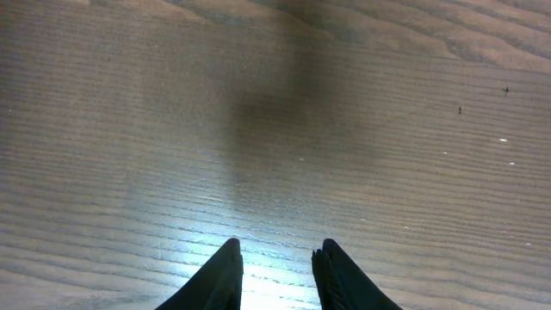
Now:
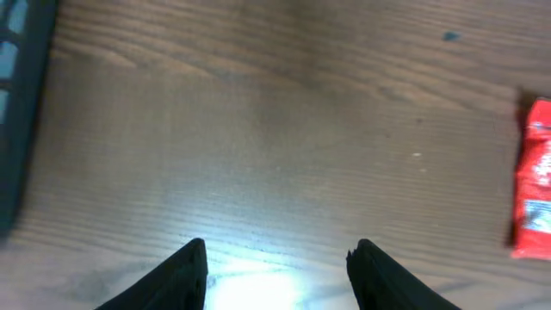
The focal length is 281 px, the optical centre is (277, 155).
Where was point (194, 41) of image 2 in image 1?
out of view
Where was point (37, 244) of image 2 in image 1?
out of view
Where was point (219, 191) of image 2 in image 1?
[213, 192]
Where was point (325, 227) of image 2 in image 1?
[370, 246]
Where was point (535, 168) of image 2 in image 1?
out of view
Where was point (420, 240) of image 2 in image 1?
[508, 266]
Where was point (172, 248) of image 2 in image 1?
[142, 277]
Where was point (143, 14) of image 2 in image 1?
out of view
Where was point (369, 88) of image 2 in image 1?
[434, 41]
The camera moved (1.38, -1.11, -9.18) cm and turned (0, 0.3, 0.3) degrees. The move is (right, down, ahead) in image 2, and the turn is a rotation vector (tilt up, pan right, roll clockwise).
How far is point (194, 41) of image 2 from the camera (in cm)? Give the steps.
In image 1: out of view, so can't triangulate
Depth ≈ 27.4 cm
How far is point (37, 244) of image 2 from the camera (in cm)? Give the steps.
In image 1: out of view, so can't triangulate
Depth ≈ 26.1 cm
